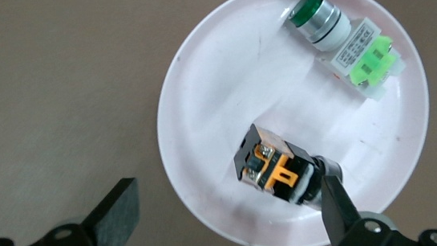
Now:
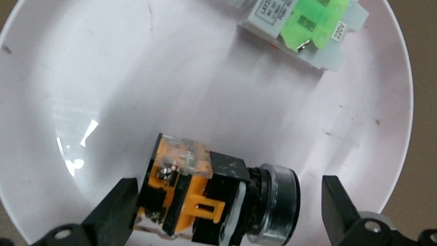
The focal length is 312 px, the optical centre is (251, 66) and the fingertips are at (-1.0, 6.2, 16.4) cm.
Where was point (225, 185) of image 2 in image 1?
[300, 164]
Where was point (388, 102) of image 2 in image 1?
[408, 126]
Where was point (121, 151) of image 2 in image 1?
[224, 132]
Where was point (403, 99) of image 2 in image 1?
[419, 126]
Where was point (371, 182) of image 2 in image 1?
[387, 180]
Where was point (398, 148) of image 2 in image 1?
[410, 159]
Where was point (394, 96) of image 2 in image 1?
[412, 123]
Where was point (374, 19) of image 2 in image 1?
[408, 69]
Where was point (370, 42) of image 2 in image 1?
[403, 83]
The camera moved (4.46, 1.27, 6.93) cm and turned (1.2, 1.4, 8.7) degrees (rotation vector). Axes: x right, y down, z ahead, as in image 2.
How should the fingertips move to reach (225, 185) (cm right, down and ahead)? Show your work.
Match in image 1: (300, 164)
Lens distortion: small
Corrected for the turn = (300, 164) rotated by (-1.2, -1.4, -8.7) degrees = (307, 163)
Shift in x = 307 − 225 = 82 px
Pixels from centre = 307 − 251 = 56 px
Depth = (focal length × move right − pixels from centre × move ahead) / shift = (312 × 4.46 − 56 × 6.93) / 82 = (1391.52 − 388.08) / 82 = 1003.44 / 82 = 12.2 cm
Right of the camera = (x − centre x) × depth / focal length = (225 − 251) × 12.2 / 312 = -1.0 cm
Down from the camera = (y − centre y) × depth / focal length = (185 − 66) × 12.2 / 312 = 4.7 cm
Offset = (right, down, depth) − fingertips = (-1.0, 4.7, 12.2) − (-1.0, 6.2, 16.4) = (0.0, -1.5, -4.2) cm
Between the fingers? no
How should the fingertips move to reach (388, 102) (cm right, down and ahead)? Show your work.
Match in image 1: (408, 126)
Lens distortion: small
Corrected for the turn = (408, 126) rotated by (-1.2, -1.4, -8.7) degrees = (407, 108)
Shift in x = 407 − 388 = 19 px
Pixels from centre = 407 − 251 = 156 px
Depth = (focal length × move right − pixels from centre × move ahead) / shift = (312 × 4.46 − 156 × 6.93) / 19 = (1391.52 − 1081.08) / 19 = 310.44 / 19 = 16.3 cm
Right of the camera = (x − centre x) × depth / focal length = (388 − 251) × 16.3 / 312 = 7.2 cm
Down from the camera = (y − centre y) × depth / focal length = (102 − 66) × 16.3 / 312 = 1.9 cm
Offset = (right, down, depth) − fingertips = (7.2, 1.9, 16.3) − (-1.0, 6.2, 16.4) = (8.2, -4.3, -0.1) cm
Between the fingers? no
